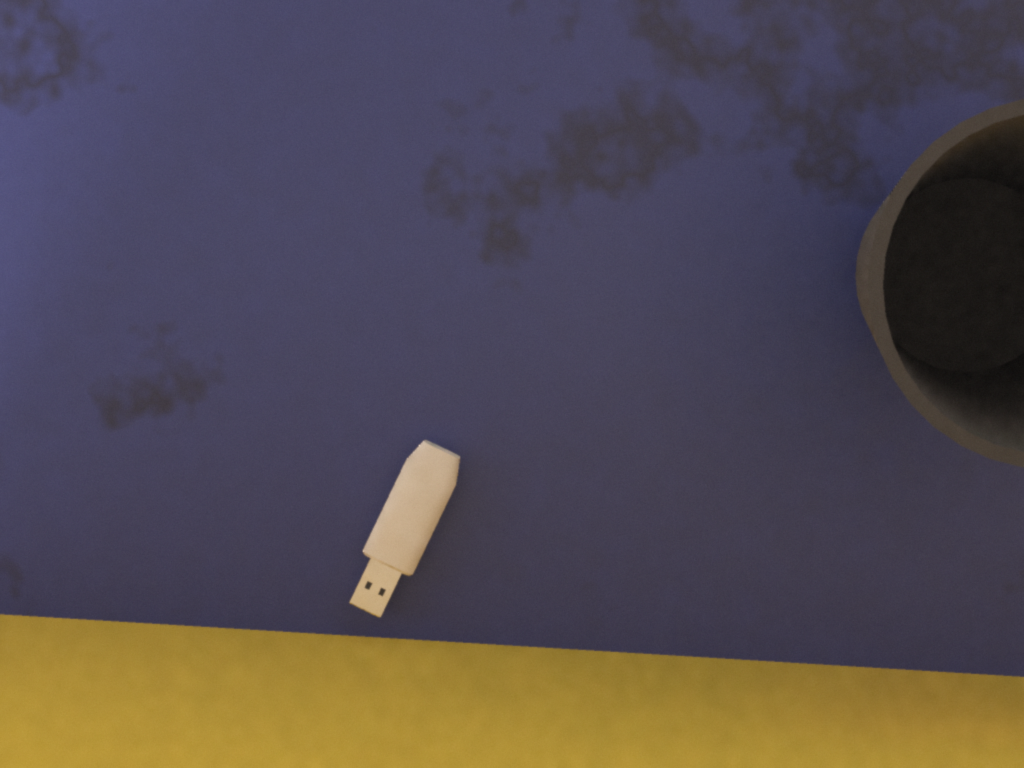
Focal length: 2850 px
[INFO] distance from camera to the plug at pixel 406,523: 66.5 cm
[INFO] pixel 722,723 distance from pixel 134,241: 18.9 cm
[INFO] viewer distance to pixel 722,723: 58.7 cm
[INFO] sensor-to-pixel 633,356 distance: 67.5 cm
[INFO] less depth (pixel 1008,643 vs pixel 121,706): Pixel 121,706
